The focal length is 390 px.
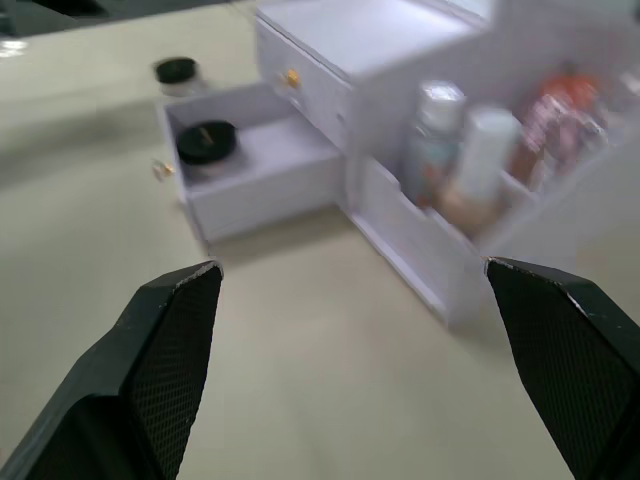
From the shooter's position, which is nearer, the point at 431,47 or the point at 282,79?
the point at 431,47

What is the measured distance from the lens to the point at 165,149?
1.266 ft

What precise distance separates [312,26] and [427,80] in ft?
0.317

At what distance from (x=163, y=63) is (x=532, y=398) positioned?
1.697 ft

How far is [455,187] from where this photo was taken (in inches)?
9.13

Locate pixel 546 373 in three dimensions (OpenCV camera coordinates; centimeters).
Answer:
(4.4, 2.7, 7.7)

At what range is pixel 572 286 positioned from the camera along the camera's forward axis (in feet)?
0.240

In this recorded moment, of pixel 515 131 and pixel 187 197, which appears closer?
pixel 515 131

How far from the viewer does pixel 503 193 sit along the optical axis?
21.9cm

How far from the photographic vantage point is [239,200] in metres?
0.286

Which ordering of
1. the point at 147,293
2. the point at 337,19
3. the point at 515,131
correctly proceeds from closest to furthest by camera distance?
the point at 147,293
the point at 515,131
the point at 337,19

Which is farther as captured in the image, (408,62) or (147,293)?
(408,62)

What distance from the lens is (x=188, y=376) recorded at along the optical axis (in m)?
0.075

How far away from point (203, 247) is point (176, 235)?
0.088 feet

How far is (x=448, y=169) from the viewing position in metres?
0.250

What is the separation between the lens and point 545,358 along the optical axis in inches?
3.04

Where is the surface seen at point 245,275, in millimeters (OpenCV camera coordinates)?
(-55, 28, 280)

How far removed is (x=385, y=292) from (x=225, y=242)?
0.416ft

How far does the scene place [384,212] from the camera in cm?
26.7

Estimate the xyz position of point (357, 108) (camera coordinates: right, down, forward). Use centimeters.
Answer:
(2.2, -8.1, 24.8)

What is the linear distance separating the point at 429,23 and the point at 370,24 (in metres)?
0.042

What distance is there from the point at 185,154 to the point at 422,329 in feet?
0.748

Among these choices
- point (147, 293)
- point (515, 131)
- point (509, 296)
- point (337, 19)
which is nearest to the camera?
point (147, 293)
